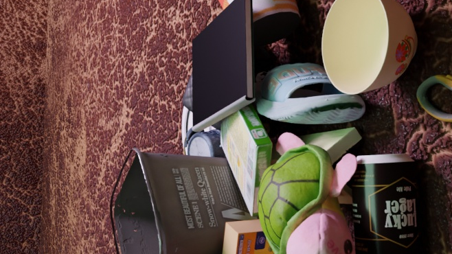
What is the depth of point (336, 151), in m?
0.82
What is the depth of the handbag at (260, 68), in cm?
102.8
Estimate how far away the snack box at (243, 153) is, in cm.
90.2
